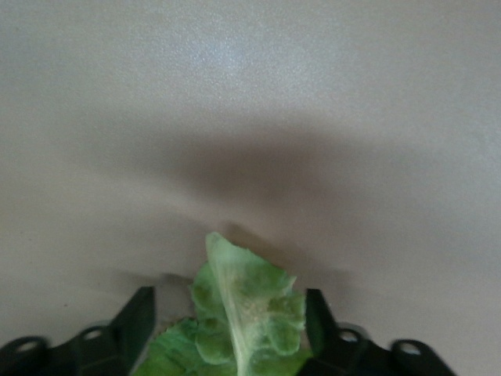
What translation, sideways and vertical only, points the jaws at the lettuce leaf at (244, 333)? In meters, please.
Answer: right 0.007 meters, down 0.007 meters
